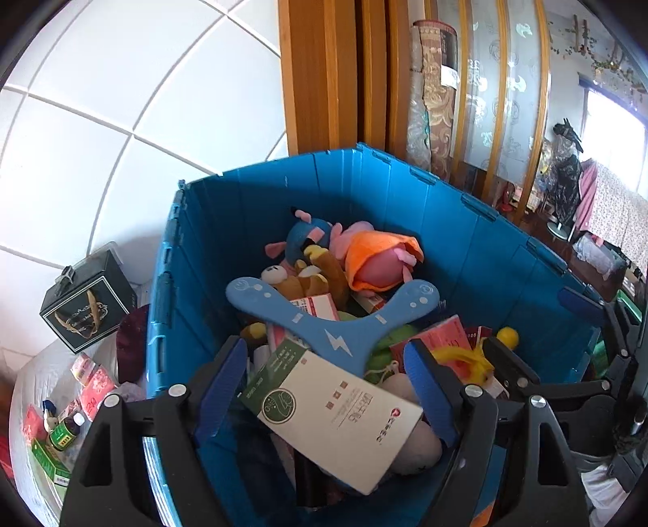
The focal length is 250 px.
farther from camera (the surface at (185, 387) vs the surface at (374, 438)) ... the surface at (374, 438)
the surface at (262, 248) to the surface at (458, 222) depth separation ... 23.0 centimeters
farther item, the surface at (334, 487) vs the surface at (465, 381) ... the surface at (465, 381)
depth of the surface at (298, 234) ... 48.8 centimeters
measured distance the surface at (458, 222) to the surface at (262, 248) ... 40.8 centimeters
